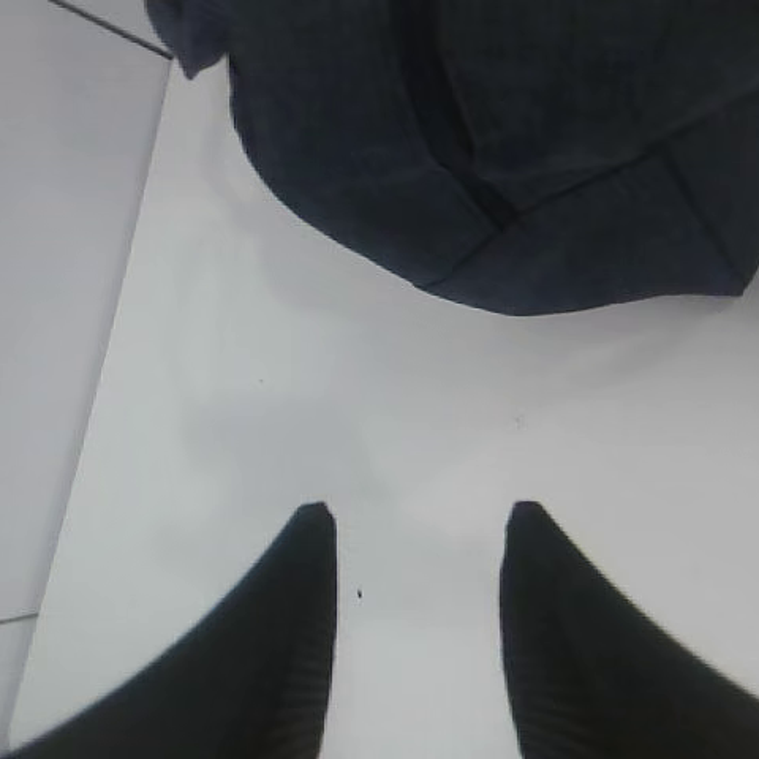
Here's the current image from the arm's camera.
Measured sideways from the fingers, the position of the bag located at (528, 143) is 25mm to the right.
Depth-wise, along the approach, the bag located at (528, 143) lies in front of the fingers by 74mm.
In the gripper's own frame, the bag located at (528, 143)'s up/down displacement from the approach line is 55mm up.
